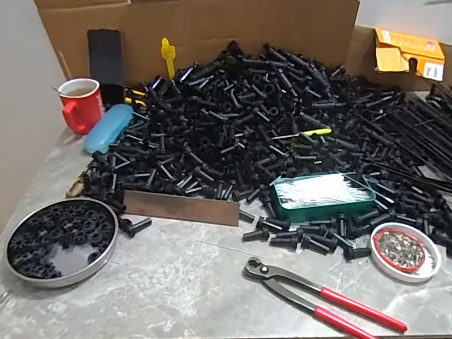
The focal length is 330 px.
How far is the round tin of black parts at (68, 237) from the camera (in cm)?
45.4
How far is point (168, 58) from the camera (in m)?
0.77
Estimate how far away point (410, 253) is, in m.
0.45
